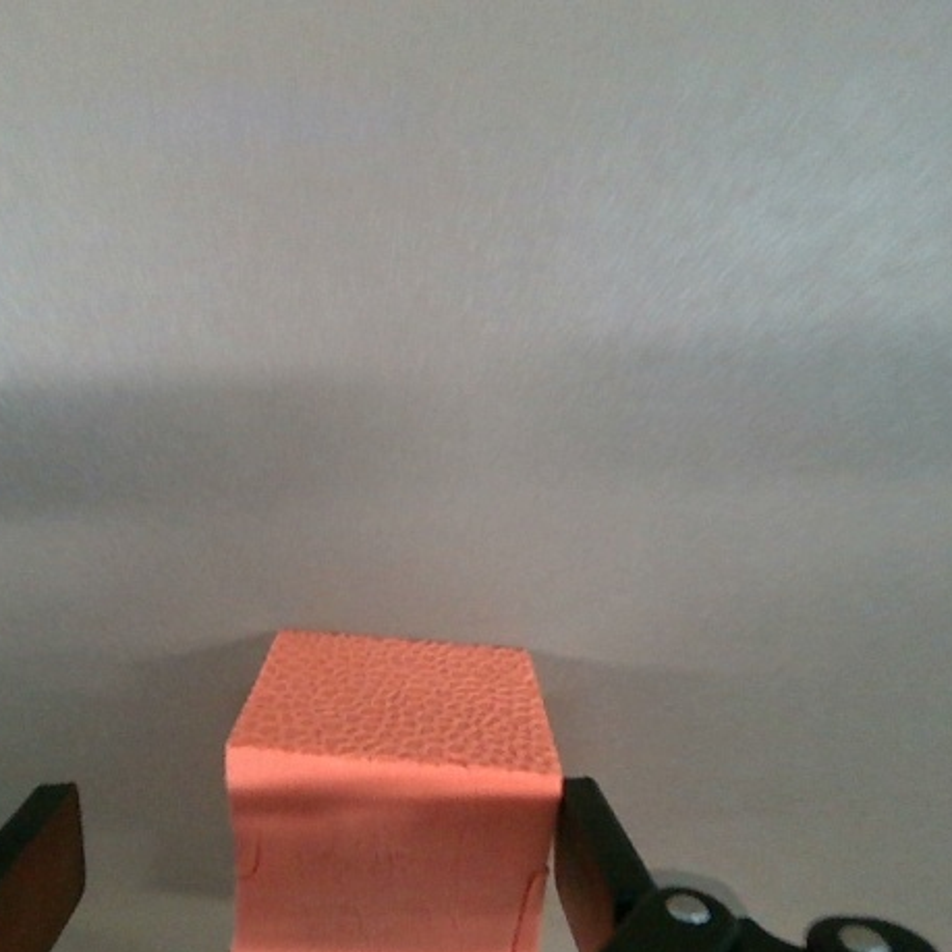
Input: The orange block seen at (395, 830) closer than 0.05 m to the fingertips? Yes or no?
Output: Yes
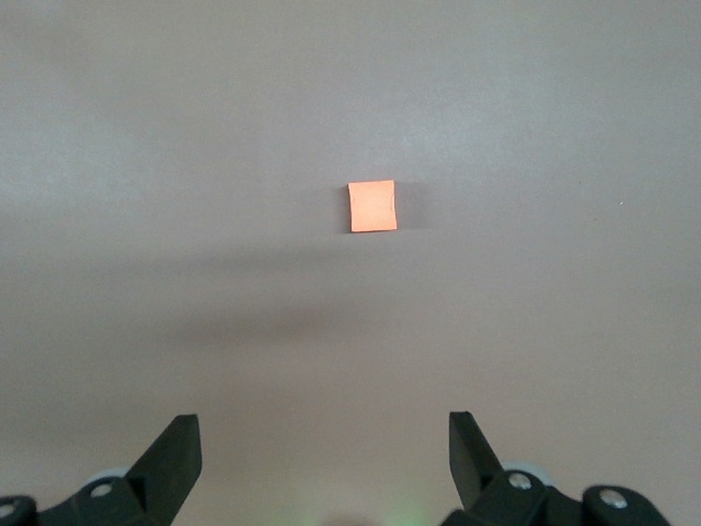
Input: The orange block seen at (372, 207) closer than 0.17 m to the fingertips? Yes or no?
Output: No
